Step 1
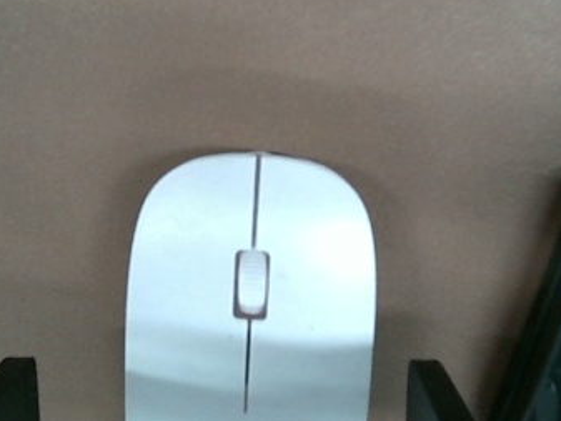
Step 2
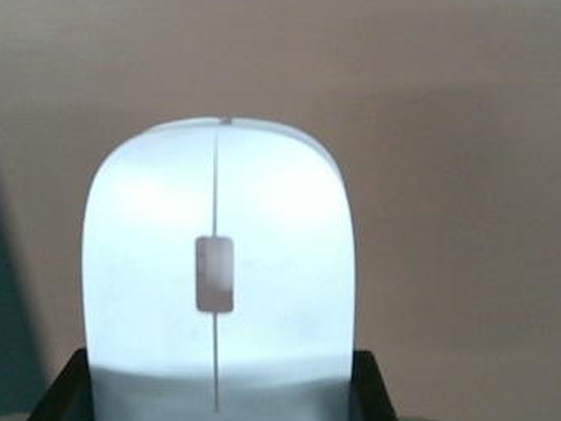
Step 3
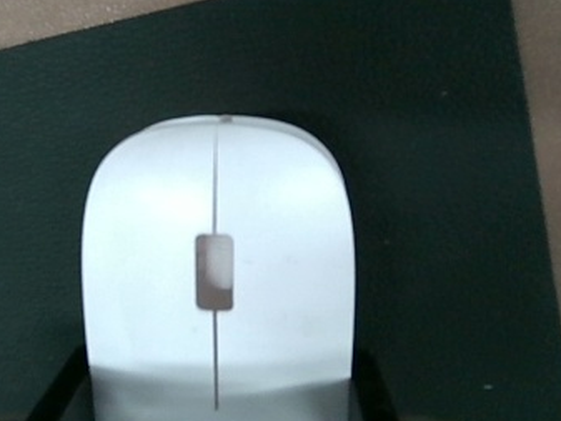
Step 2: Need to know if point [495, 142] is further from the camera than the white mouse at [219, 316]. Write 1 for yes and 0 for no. 1
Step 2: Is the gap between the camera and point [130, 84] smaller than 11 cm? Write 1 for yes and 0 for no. 0
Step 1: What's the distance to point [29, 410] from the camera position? The depth is 15.0 cm.
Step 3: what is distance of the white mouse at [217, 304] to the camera It's 12.6 cm away.
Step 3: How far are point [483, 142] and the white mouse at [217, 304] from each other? Roughly 7.2 cm.
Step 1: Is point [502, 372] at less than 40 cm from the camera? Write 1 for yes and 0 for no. 1
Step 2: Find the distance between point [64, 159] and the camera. Close to 28.0 cm.
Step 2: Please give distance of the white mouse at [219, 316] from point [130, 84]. Looks like 16.6 cm.
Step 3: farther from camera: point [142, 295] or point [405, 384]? Point [405, 384] lies farther out.
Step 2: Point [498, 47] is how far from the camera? It's roughly 25.5 cm from the lens.
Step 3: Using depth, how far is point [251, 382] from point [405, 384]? I'd say 5.1 cm.
